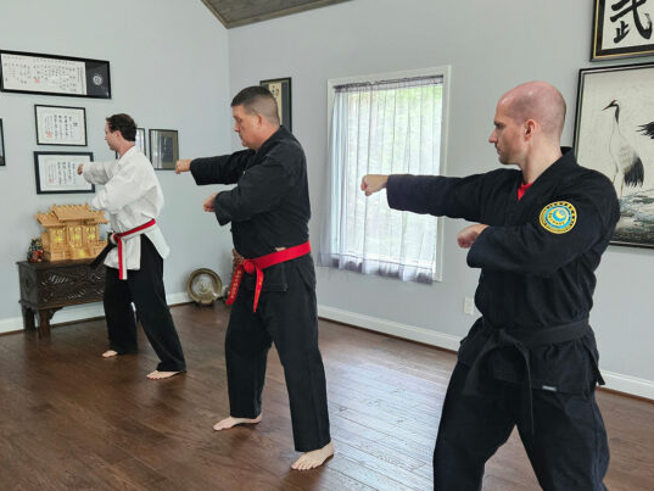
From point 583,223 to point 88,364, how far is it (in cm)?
329

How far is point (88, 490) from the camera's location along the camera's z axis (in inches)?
90.2

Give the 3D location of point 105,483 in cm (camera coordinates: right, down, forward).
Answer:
(-90, 97, 234)

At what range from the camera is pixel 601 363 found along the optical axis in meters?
3.45

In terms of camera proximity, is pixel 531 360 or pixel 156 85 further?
pixel 156 85

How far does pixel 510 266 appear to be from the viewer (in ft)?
4.77

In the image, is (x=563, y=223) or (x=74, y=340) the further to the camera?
(x=74, y=340)

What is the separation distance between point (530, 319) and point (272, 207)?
1132 millimetres

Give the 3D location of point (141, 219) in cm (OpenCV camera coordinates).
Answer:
(-112, -16, 349)

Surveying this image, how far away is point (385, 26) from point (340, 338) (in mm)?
2354

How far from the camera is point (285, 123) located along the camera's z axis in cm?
514

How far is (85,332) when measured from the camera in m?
4.52

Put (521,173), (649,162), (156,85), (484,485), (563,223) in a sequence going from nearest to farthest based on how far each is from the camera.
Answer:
1. (563,223)
2. (521,173)
3. (484,485)
4. (649,162)
5. (156,85)

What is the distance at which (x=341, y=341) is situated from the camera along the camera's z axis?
4.32m

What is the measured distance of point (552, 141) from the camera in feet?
5.14

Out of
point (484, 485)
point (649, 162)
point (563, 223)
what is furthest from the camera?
point (649, 162)

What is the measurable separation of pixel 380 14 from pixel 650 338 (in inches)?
112

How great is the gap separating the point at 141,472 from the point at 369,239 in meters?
2.57

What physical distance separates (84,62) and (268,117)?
9.67 feet

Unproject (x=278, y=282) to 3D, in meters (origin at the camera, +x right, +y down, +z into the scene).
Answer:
(-0.21, 0.15, 2.43)

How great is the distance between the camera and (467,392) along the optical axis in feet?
5.47

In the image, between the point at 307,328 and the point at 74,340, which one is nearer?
the point at 307,328

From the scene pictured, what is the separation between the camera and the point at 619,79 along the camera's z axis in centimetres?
316
